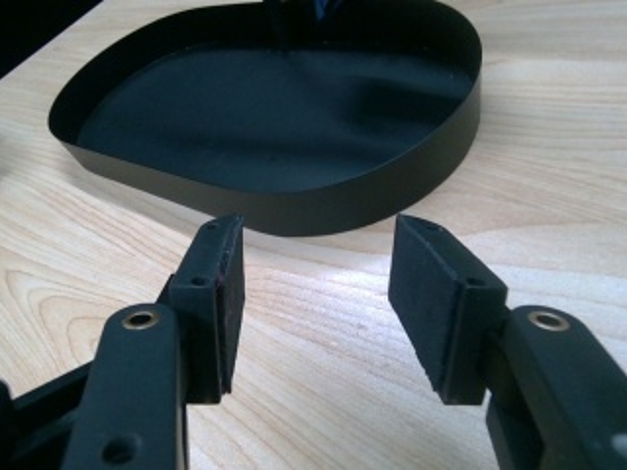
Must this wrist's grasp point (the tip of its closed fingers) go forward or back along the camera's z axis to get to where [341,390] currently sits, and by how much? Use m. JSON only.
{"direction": "forward", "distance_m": 0.032}

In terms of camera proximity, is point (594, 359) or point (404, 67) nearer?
point (594, 359)

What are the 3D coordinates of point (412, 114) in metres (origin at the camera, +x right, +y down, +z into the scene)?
(0.049, -0.061, 0.218)

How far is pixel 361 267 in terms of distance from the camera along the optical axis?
6.84 inches

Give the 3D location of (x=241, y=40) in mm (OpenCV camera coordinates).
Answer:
(-55, -150, 324)

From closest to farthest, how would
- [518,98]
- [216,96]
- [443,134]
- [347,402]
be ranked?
1. [347,402]
2. [443,134]
3. [518,98]
4. [216,96]

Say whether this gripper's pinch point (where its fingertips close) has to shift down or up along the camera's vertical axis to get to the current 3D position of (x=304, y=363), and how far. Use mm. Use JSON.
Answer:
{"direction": "down", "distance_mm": 40}

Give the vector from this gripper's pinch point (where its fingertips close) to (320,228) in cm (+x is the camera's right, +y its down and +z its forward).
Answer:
(0.2, -0.9, 7.2)

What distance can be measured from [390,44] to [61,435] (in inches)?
10.33

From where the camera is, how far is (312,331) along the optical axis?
0.161 m

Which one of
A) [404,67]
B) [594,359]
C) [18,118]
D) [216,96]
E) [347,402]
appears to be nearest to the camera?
[594,359]

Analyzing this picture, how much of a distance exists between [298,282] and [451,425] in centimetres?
7.6

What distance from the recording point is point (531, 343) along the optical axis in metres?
0.065

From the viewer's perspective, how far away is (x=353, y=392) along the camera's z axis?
5.64 inches

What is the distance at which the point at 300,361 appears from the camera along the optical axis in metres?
0.155

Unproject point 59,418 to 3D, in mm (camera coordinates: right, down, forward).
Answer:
(-39, 28, 62)

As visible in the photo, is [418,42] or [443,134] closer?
[443,134]

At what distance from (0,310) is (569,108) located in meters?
0.299

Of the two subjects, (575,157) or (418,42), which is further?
(418,42)

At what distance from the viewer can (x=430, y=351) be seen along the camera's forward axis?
0.087 m

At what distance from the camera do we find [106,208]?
0.815 feet

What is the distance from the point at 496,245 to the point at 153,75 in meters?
0.300

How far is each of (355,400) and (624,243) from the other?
105mm

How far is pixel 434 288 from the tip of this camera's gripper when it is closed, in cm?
3.6

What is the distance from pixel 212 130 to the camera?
0.868 feet

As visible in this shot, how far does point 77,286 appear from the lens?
0.697 feet

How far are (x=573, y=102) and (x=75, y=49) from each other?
1.574ft
